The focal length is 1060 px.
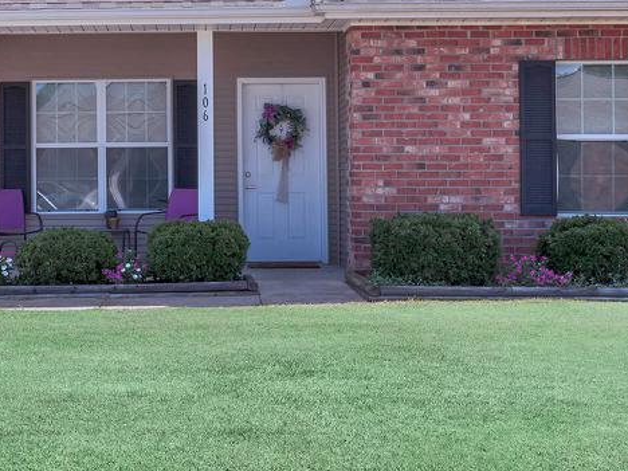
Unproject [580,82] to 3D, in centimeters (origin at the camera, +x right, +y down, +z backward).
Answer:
(282, -166, -1188)

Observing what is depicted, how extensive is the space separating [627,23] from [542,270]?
2.90 meters

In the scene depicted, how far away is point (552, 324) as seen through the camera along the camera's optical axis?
27.6ft

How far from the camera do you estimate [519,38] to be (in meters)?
11.6

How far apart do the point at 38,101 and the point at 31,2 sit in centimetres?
208

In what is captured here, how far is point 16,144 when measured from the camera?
12781 millimetres

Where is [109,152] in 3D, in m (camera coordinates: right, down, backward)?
(-2.57, -1.04, -13.07)

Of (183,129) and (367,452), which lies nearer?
(367,452)

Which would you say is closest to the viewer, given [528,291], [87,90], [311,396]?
[311,396]

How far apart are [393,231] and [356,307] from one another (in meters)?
1.61

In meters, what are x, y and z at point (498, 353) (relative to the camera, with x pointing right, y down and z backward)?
(1.16, 0.75, -7.11)

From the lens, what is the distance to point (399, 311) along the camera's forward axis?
904 cm

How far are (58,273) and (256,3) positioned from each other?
3.66 metres

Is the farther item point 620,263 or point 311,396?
point 620,263

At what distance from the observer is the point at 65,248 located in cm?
1067

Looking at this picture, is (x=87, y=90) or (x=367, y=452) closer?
(x=367, y=452)

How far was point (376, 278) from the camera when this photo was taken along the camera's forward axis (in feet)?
35.0

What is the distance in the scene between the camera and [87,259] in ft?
35.2

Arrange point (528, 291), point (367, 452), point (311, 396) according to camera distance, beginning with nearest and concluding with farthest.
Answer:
point (367, 452), point (311, 396), point (528, 291)

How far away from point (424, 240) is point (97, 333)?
3.99 meters

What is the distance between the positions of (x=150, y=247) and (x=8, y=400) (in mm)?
5404

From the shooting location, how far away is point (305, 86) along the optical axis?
13.4 m

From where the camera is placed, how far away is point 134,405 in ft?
18.0
